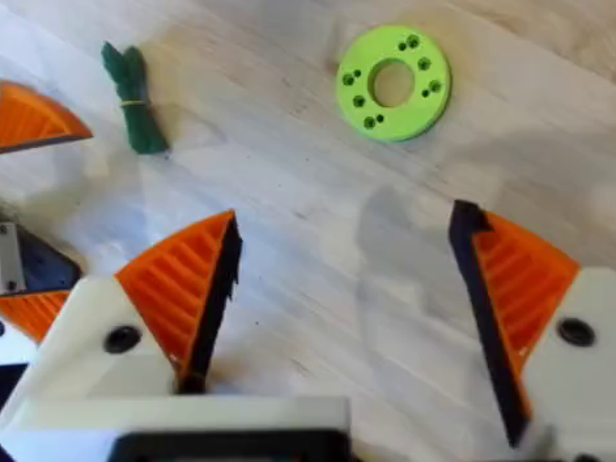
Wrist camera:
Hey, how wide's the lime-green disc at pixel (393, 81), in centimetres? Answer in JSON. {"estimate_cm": 9.2}
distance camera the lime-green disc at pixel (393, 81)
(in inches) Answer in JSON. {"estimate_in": 15.5}
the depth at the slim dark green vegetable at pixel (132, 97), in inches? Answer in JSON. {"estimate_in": 17.1}
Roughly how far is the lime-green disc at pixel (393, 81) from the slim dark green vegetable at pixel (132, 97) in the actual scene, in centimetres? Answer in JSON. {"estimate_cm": 23.6}
